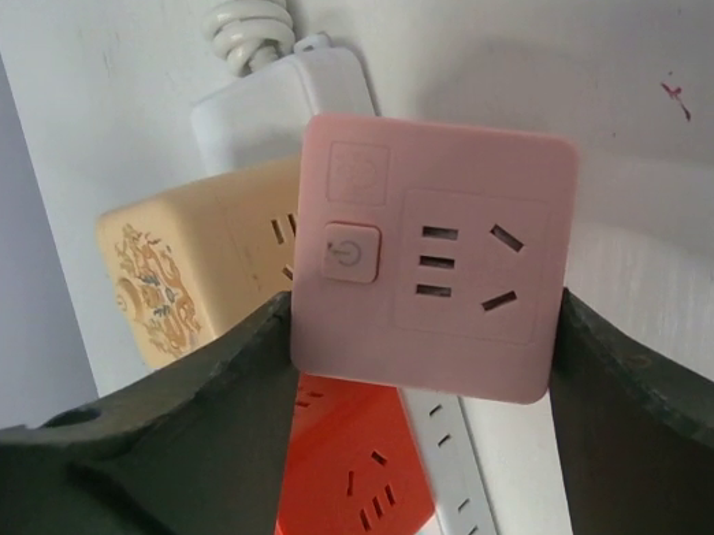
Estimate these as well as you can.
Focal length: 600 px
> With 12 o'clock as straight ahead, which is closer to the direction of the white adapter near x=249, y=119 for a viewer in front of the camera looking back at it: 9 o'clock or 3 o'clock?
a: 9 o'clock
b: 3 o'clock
b: 3 o'clock
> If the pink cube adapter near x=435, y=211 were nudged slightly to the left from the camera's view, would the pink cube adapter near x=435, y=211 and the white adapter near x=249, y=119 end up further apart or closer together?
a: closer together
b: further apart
a: closer together
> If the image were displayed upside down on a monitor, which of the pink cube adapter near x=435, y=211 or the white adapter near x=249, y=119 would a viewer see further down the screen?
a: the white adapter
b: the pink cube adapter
a: the white adapter
